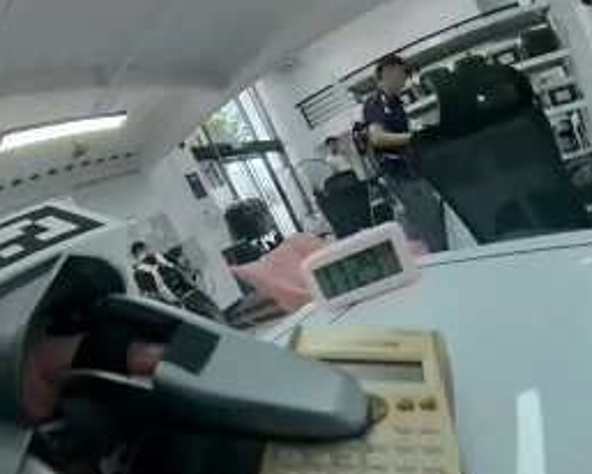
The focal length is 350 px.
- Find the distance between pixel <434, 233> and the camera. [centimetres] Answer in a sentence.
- The depth of pixel <434, 233> is 238.7 cm.
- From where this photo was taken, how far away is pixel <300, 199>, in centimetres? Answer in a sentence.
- The distance between the lens and pixel <300, 199> is 499.1 cm.
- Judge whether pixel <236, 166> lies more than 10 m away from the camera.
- no
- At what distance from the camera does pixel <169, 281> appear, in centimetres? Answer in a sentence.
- The camera is separated from pixel <169, 281> by 371.1 cm.
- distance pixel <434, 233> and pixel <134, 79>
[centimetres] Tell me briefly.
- Straight-line distance, pixel <434, 233> to pixel <134, 79>: 293.4 cm.
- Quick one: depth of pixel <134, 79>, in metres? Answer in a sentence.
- The estimated depth of pixel <134, 79> from the camera is 3.242 m.
